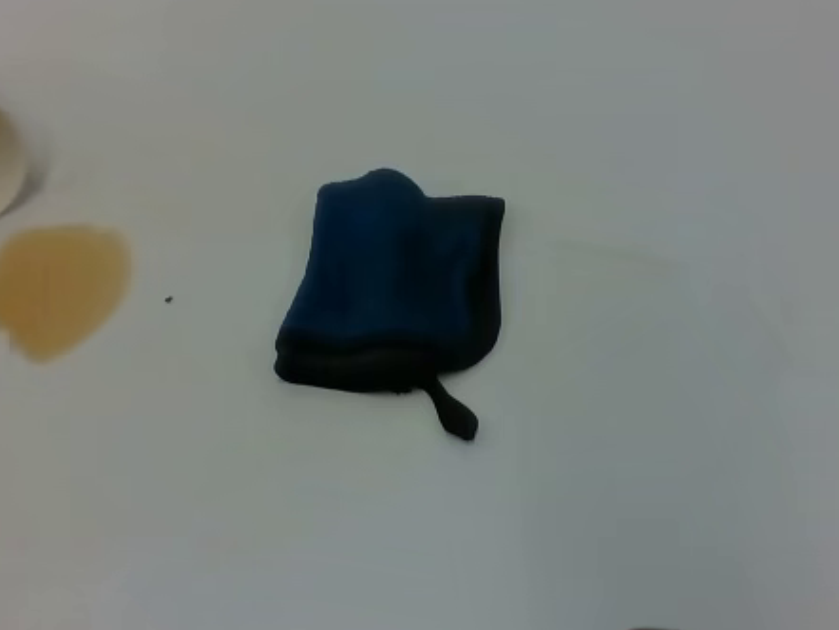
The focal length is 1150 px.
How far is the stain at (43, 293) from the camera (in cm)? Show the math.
True size ≈ 7.6 cm
Edges: (6, 330), (107, 230)
Size in the image = √((107 − 6)² + (330 − 230)²) = 142 px
Distance = focal length × true size ÷ size in the image = 1150 × 7.6 ÷ 142 = 61.5 cm
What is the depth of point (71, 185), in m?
0.645
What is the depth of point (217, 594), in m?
0.503
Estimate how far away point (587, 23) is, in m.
0.681
